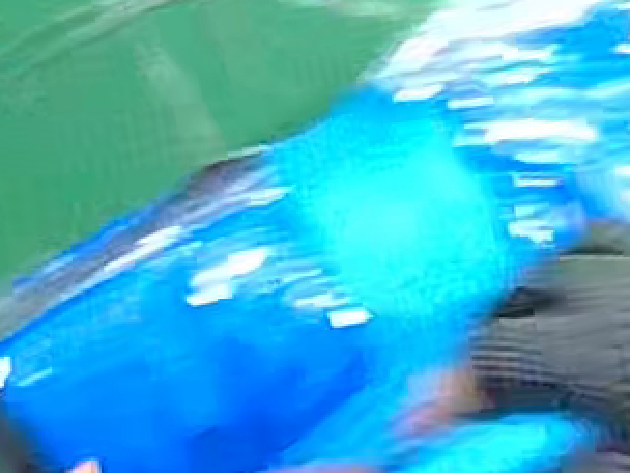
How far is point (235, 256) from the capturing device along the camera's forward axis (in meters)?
0.439

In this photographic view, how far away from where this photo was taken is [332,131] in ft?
1.568

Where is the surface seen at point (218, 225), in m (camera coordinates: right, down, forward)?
(-0.036, -0.004, 0.446)

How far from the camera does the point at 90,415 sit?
41.7cm

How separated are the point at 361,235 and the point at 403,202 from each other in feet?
0.065

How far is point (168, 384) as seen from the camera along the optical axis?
42.4cm

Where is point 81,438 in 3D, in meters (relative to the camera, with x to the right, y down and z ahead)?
(-0.082, 0.072, 0.416)

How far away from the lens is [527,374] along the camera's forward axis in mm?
329

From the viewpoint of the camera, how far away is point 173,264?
0.433 metres

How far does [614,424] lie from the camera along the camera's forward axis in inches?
12.57

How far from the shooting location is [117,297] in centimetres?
42.3

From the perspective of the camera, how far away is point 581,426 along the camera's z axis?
0.323 meters

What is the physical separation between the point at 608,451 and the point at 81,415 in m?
0.181

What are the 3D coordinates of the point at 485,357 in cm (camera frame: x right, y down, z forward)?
(4.4, 3.2, 33.3)
